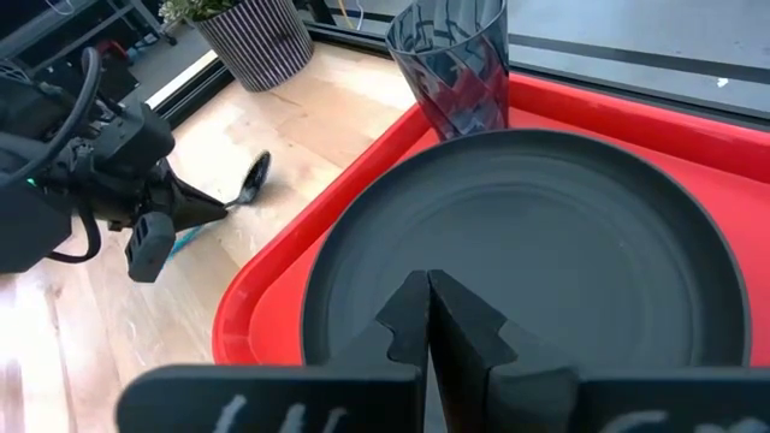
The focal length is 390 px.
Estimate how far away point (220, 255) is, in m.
0.393
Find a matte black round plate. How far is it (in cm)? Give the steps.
Position in the image: (568, 232)
Edge pixels: (324, 245), (728, 250)
Size in pixels = √((728 − 324)² + (250 − 245)²) = 404 px
Actual size ≈ 24.2 cm
Distance = focal length × actual size ÷ size in pixels = 390 × 24.2 ÷ 404 = 23.4 cm
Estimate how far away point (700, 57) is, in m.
1.443
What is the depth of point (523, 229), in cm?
27.5
